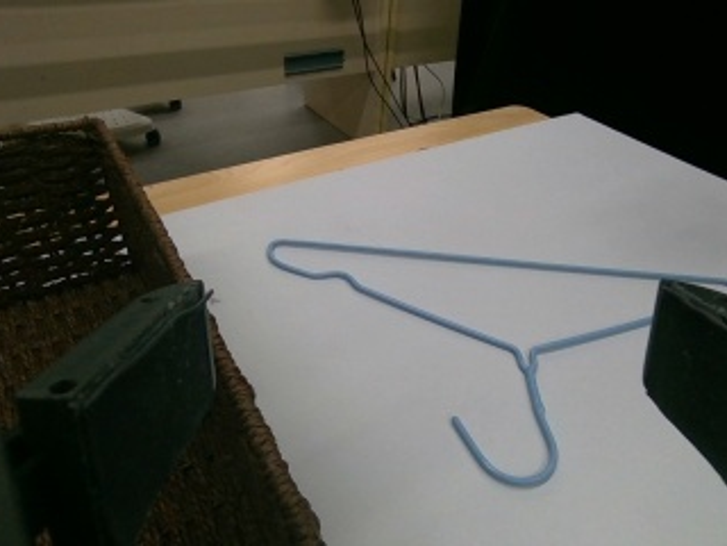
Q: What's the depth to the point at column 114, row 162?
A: approximately 279 millimeters
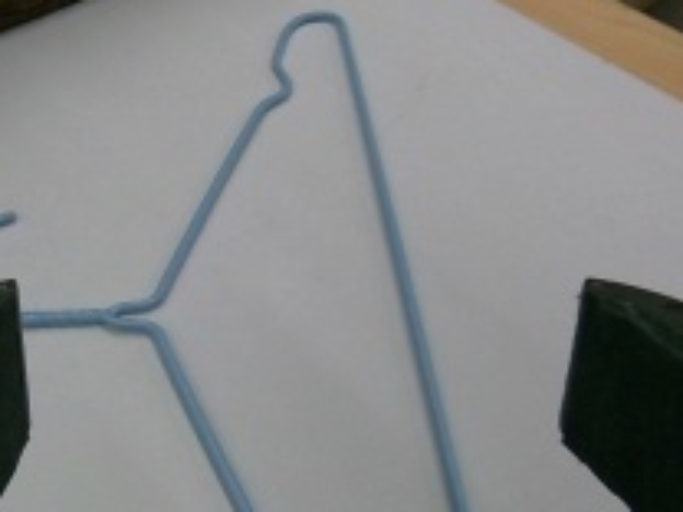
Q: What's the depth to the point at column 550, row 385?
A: approximately 270 millimeters
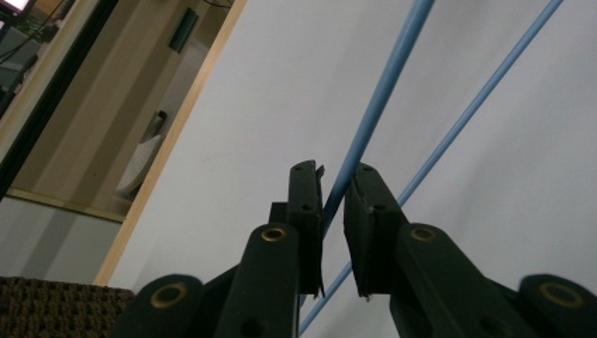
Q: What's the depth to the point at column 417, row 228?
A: approximately 73 millimeters
